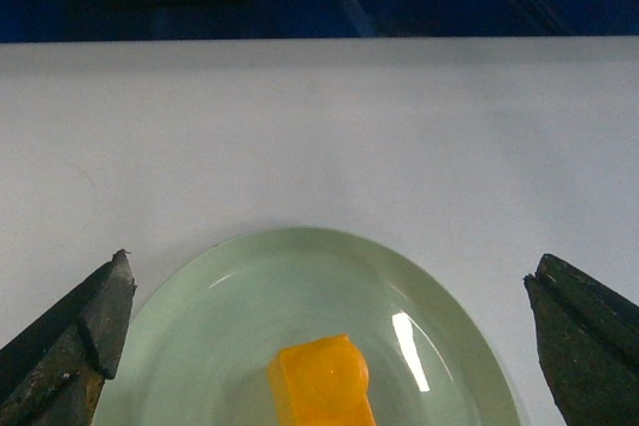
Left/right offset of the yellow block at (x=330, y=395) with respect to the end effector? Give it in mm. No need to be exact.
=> right by 8 mm
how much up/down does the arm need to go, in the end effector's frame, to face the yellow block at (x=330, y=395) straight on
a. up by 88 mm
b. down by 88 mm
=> b.
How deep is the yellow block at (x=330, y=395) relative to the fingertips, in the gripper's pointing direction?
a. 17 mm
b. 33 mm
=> b.
